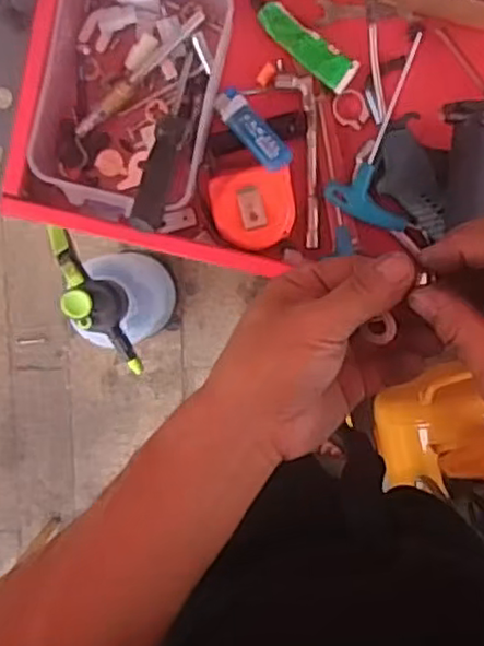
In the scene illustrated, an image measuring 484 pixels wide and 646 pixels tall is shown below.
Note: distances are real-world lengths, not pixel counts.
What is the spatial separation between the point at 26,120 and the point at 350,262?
1.031 ft

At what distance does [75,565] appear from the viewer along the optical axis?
0.334 meters

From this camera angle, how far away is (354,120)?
61.1 centimetres

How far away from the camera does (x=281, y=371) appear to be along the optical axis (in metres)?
0.350

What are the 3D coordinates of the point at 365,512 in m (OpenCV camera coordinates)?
(0.082, 0.124, 0.481)

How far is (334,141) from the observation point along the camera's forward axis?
60.7 centimetres

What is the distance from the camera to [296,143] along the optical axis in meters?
0.607

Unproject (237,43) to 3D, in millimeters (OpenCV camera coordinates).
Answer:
(-1, -221, 610)

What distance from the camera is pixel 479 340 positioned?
33.7cm

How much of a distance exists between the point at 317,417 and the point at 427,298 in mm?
80

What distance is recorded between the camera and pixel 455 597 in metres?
0.427

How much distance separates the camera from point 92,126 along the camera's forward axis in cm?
61.1

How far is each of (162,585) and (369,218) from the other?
34.5 centimetres

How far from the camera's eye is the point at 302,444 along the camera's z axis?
37.0 centimetres

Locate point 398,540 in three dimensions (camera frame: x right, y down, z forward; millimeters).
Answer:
(100, 138, 463)
